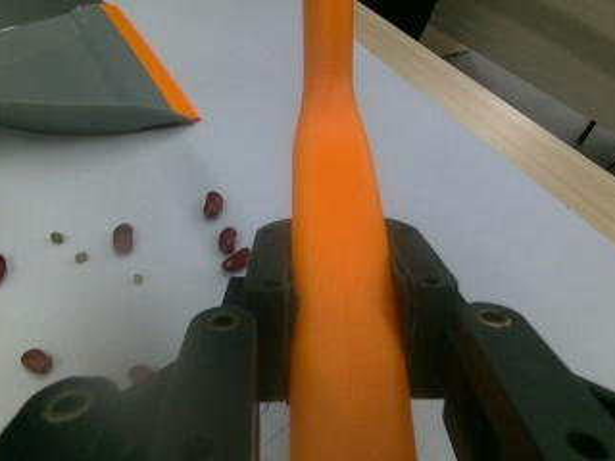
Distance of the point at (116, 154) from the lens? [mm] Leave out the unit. 235
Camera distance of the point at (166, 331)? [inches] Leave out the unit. 6.7
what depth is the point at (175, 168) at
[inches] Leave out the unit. 9.2
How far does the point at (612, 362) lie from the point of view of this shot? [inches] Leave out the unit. 7.5
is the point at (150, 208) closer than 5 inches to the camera nope
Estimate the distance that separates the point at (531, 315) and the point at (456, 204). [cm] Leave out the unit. 7.5
